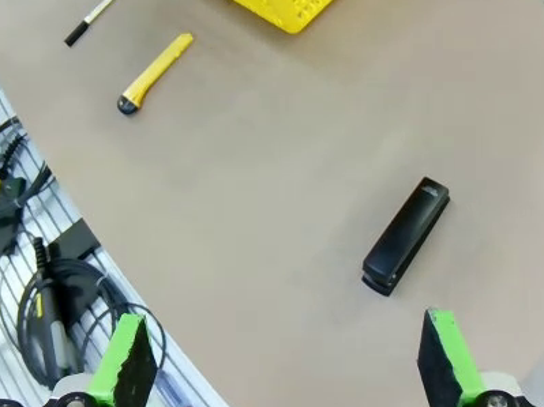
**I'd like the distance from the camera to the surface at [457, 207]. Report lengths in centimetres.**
That's 47.8 centimetres.

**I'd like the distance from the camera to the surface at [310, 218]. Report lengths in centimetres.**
That's 54.4 centimetres.

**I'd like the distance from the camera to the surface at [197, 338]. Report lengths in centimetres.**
That's 55.9 centimetres.

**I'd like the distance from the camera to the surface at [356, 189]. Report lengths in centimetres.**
That's 53.0 centimetres.

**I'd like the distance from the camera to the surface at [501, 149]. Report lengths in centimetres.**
That's 47.3 centimetres.

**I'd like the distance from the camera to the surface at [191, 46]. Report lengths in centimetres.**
That's 69.9 centimetres.

